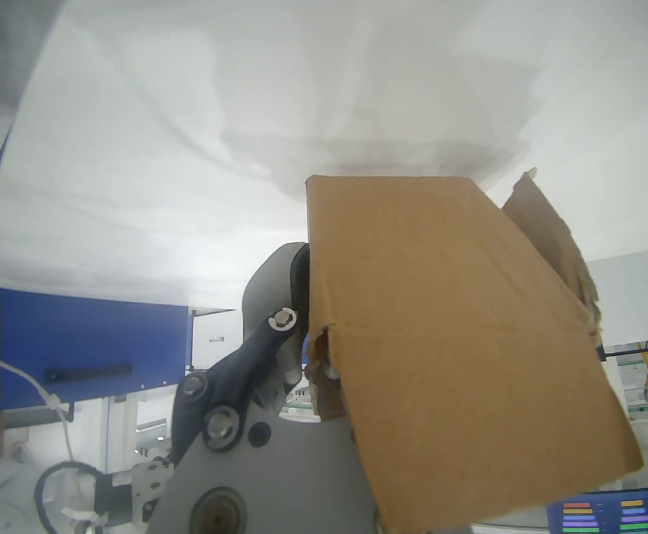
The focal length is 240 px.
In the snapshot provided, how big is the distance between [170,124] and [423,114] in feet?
0.340

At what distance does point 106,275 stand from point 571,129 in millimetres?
427

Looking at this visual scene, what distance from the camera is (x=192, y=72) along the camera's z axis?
76mm

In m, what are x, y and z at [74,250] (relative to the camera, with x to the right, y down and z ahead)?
(-0.214, -0.015, 0.203)

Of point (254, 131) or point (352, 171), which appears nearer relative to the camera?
point (254, 131)

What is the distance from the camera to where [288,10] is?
0.202 feet

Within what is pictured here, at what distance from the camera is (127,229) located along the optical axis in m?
0.178

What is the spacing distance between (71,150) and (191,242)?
0.113 meters

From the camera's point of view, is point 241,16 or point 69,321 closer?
point 241,16

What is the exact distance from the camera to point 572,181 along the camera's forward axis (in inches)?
5.88

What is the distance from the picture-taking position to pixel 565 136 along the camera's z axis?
110 millimetres

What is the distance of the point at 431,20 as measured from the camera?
0.065 m

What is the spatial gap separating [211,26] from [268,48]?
0.017 meters

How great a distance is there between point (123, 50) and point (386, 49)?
8.1 centimetres

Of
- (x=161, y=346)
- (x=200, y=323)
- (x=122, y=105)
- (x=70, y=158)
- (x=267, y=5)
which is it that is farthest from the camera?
(x=200, y=323)

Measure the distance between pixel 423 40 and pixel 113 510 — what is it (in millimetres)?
446

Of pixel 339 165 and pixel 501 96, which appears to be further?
pixel 339 165

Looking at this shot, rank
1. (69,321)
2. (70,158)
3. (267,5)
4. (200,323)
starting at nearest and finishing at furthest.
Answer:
1. (267,5)
2. (70,158)
3. (69,321)
4. (200,323)

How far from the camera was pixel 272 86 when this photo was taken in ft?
0.272

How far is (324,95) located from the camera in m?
0.088

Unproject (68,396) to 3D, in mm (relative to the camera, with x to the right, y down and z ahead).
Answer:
(-436, 230, 392)

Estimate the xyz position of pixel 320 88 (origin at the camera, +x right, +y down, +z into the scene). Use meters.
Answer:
(0.002, -0.064, 0.085)

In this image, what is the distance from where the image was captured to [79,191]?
5.07 inches
